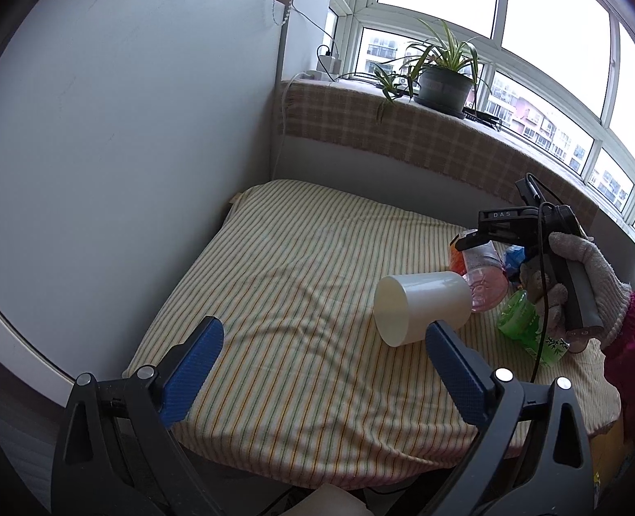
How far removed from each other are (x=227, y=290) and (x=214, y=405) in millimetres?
136

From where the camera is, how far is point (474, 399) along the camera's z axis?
2.37 inches

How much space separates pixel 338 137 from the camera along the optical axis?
51.1 centimetres

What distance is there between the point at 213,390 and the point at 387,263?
27.5cm

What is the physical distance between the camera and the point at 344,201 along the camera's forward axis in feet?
1.496

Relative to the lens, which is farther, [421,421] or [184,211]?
[184,211]

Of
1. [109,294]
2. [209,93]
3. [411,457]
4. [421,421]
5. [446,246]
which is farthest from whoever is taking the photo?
[446,246]

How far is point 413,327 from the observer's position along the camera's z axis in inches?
8.36

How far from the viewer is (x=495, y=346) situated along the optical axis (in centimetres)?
25.7

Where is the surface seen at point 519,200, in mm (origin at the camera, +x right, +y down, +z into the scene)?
(499, -138, 462)

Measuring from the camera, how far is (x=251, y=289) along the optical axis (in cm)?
28.7

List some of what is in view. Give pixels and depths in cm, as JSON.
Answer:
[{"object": "plant", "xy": [443, 82], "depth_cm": 43.8}, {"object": "white cup", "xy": [423, 308], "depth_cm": 21.4}, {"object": "striped cloth", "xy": [304, 278], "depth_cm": 30.9}, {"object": "white wall panel", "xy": [137, 156], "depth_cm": 21.4}]

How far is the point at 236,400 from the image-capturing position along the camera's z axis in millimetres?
192

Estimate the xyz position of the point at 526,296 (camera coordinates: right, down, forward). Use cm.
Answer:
(26.9, 5.3, 23.9)

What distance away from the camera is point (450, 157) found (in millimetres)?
467

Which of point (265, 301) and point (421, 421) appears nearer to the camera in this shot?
point (421, 421)

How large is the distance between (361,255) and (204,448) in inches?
12.21

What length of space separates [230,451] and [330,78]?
778 mm
